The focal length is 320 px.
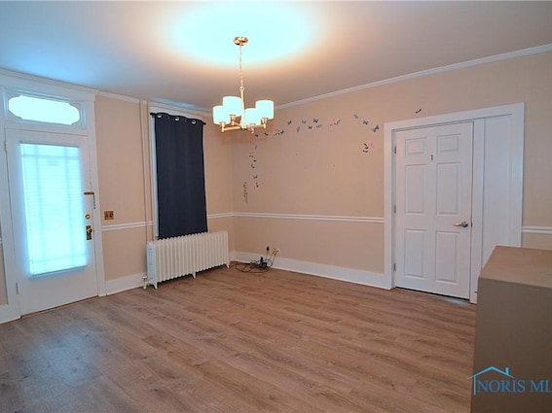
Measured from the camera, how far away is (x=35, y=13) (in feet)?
7.24

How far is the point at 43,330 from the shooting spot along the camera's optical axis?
3.12 metres

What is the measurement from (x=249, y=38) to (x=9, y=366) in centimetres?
336

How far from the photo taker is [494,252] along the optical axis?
179 centimetres

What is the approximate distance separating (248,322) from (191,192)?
2.57 m

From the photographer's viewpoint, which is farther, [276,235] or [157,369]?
[276,235]

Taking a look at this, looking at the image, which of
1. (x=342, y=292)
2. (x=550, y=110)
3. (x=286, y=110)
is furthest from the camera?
(x=286, y=110)

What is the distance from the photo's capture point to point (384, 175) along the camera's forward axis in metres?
4.20

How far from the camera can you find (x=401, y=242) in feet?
13.8

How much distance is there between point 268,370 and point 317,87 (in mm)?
3437

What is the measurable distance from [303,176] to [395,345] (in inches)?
112

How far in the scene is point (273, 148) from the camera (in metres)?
5.33

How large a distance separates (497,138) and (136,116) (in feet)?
14.7

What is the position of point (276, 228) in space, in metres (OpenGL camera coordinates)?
(0.00, -0.38, -5.43)

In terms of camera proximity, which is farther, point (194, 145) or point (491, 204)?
point (194, 145)

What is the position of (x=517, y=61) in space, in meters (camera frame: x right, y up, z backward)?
(2.43, 1.46, -3.29)

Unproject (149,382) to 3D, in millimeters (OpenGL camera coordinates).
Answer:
(-922, -1282, -2285)

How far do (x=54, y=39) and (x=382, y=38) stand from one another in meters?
2.80

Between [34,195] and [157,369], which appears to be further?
[34,195]

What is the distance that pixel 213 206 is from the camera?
5643mm

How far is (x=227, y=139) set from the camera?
229 inches

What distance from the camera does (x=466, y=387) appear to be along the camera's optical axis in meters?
2.21

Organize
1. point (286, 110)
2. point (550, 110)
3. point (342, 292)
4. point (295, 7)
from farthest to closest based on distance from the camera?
point (286, 110)
point (342, 292)
point (550, 110)
point (295, 7)
